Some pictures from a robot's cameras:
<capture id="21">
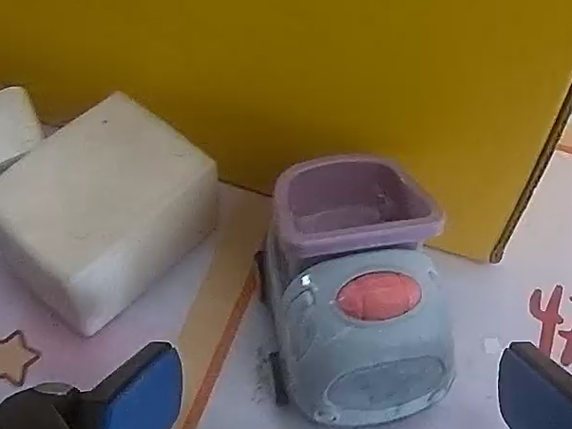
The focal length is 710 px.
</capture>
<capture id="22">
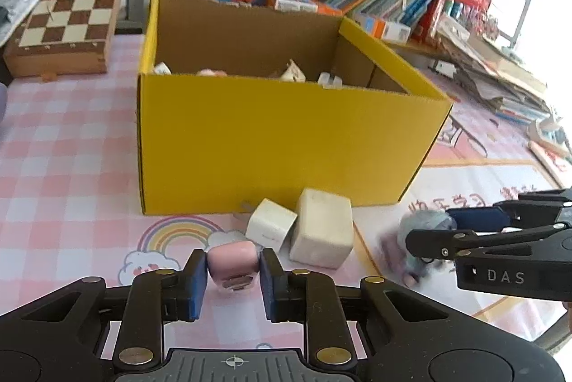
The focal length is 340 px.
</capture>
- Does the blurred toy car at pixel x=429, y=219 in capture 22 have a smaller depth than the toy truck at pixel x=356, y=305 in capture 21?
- no
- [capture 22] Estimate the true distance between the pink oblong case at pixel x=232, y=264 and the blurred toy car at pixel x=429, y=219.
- 14.8 centimeters
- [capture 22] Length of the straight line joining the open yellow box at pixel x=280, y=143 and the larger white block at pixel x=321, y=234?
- 6.9 centimeters
